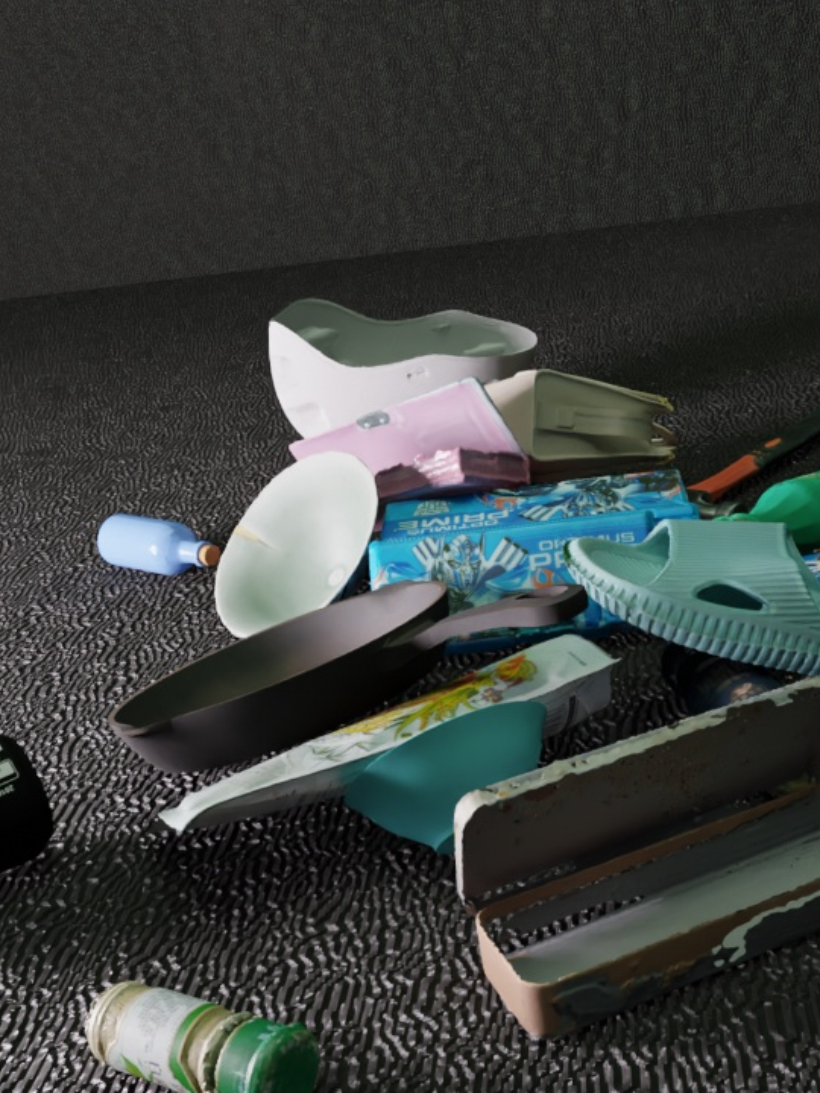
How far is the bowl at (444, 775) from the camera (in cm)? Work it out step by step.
Edges: (396, 835), (532, 701)
Actual span ≈ 10.4 cm
Span in pixels = sqrt((532 - 396)^2 + (835 - 701)^2) = 191 px
Focal length ≈ 1390 px
Depth = focal length * actual span / span in pixels = 1390 * 10.4 / 191 = 75.7 cm
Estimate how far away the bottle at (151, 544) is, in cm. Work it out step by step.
Edges: (97, 535), (220, 558)
Actual span ≈ 11.2 cm
Span in pixels = sqrt((220 - 97)^2 + (558 - 535)^2) = 125 px
Depth = focal length * actual span / span in pixels = 1390 * 11.2 / 125 = 124.5 cm
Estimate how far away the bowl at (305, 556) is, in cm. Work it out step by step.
Edges: (358, 458), (236, 637)
Actual span ≈ 17.5 cm
Span in pixels = sqrt((358 - 236)^2 + (637 - 458)^2) = 217 px
Depth = focal length * actual span / span in pixels = 1390 * 17.5 / 217 = 112.1 cm
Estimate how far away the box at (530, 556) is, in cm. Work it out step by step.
Edges: (367, 557), (699, 515)
Actual span ≈ 25.0 cm
Span in pixels = sqrt((699 - 367)^2 + (557 - 515)^2) = 335 px
Depth = focal length * actual span / span in pixels = 1390 * 25.0 / 335 = 103.7 cm
